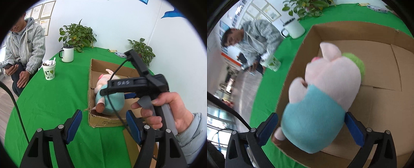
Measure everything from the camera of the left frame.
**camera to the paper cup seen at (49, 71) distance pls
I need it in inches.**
Its depth is about 10.9in.

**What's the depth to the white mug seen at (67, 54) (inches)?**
About 17.0in from the camera.

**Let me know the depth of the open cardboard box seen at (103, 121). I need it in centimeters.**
Looks like 19.1cm.

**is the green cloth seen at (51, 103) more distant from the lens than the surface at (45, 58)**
no

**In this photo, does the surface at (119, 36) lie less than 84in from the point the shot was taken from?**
yes

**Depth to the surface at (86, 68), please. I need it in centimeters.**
Estimated at 46.5cm.

